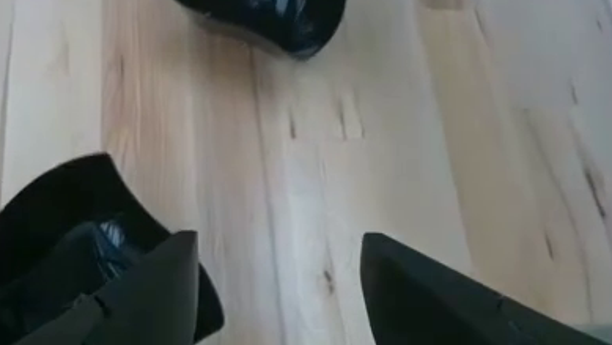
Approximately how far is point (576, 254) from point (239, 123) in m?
0.180

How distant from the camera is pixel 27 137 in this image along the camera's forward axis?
219mm

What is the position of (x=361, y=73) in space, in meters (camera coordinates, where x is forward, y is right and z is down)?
(0.278, 0.028, -0.053)

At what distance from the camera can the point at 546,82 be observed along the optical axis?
30.8 cm

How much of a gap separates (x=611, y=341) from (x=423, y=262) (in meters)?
0.220

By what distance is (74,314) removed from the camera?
2.58 inches

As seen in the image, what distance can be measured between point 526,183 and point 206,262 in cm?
17.0

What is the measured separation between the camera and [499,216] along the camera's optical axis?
27.1 centimetres

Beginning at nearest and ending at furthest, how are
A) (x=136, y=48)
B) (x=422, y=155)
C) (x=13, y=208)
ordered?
(x=13, y=208)
(x=136, y=48)
(x=422, y=155)

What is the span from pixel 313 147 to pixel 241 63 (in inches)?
2.25

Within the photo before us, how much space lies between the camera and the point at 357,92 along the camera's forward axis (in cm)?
27.4

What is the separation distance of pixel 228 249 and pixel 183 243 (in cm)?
13.2

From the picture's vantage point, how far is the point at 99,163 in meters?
0.191

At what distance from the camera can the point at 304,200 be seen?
0.245 metres

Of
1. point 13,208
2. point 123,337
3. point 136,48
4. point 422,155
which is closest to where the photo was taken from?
point 123,337

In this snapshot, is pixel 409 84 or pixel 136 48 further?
pixel 409 84

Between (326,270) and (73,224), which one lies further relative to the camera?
(326,270)

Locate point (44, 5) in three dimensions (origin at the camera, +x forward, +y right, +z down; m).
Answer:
(0.242, -0.133, -0.085)

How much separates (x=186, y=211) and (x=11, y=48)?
11.8 centimetres

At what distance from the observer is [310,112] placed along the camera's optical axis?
0.859 ft

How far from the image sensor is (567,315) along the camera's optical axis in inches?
10.33

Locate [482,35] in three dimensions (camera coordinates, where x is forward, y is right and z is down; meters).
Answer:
(0.308, 0.099, -0.078)

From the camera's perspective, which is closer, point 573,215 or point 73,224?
point 73,224
